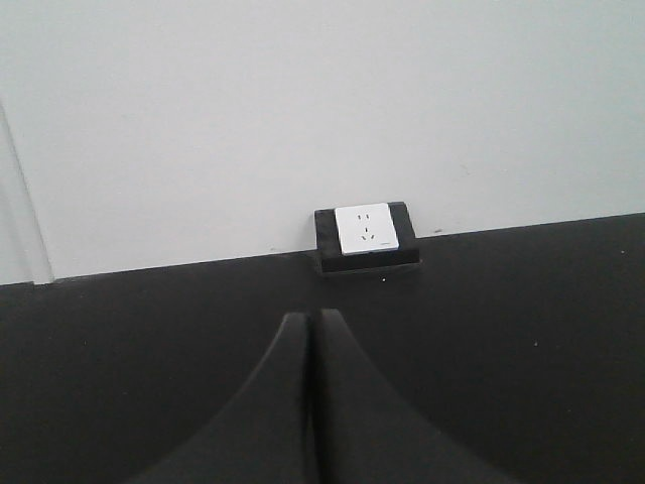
1. What would you say the width of the wall socket near (366, 226) is?
8.4 centimeters
